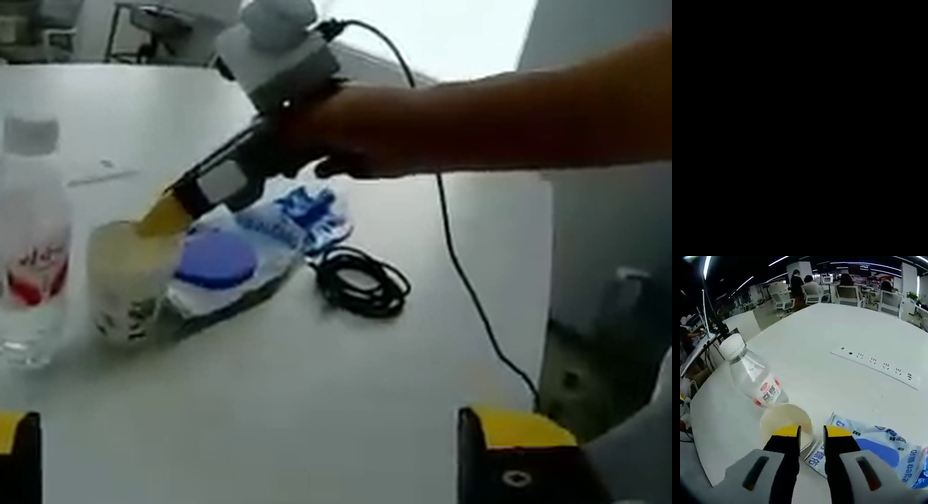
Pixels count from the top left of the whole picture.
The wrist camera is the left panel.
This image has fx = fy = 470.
The z-distance from the camera to the blue-and-white packet located at (244, 254) is 47.7 cm.
Of the paper cup located at (130, 284) and point (541, 28), the more distant from the viewpoint is point (541, 28).
The direct distance between the blue-and-white packet located at (244, 254) and point (541, 28) works out to 222.9 cm.
The photo places point (541, 7) at a depth of 199.0 cm.
Straight-line distance, point (376, 237) to the paper cup located at (130, 284): 44.0 cm.
Of point (384, 9) and point (376, 237), the one in front from the camera's view is point (376, 237).
